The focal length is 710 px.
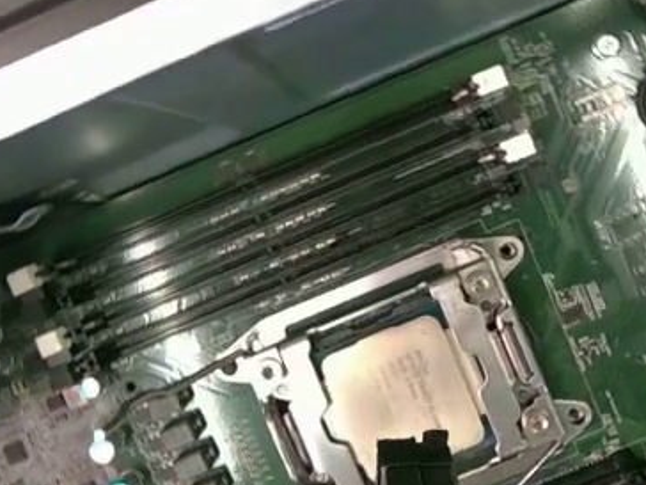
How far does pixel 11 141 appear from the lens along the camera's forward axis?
0.08 metres

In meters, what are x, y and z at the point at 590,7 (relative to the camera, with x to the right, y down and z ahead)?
(0.082, -0.072, 0.206)

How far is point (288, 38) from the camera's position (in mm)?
122

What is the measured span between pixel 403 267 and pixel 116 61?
0.15m

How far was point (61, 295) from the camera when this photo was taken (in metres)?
0.21

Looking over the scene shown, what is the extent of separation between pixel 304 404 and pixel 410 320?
0.04m

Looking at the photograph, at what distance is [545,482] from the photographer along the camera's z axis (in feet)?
0.72

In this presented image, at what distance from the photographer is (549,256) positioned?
214 mm

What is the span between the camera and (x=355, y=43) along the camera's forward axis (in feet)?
0.50

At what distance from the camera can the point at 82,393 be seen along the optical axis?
22.8 cm

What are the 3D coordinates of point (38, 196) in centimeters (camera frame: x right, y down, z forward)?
(-8.0, -1.3, 20.4)

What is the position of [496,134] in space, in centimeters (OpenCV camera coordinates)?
(5.1, -3.2, 20.4)

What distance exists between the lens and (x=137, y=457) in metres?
0.23

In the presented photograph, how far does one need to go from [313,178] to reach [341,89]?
29 mm

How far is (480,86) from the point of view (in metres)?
0.20

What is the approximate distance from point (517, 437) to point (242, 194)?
11.2 cm

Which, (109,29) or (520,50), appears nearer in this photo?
(109,29)

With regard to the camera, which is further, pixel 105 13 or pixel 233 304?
pixel 233 304

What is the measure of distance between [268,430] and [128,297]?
6.0 centimetres

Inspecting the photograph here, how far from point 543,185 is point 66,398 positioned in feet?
0.54

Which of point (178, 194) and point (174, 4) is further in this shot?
point (178, 194)
